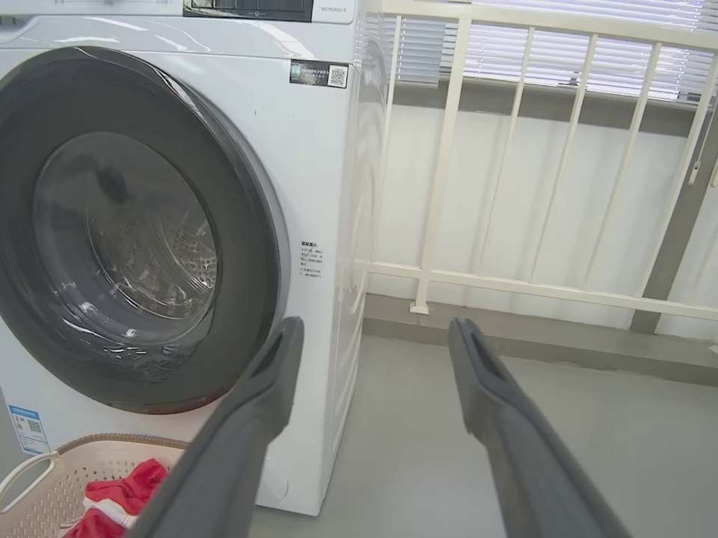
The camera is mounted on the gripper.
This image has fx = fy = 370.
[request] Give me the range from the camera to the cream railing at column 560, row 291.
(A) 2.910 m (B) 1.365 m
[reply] B
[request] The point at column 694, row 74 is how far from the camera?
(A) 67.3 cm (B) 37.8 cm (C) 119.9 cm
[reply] C
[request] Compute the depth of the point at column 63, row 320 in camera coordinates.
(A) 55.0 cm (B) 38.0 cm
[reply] A
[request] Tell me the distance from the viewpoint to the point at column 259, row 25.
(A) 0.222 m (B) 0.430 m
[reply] B
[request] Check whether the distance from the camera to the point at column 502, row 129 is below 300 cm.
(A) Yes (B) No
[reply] A
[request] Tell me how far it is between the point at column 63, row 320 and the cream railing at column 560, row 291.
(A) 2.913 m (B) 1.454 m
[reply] B
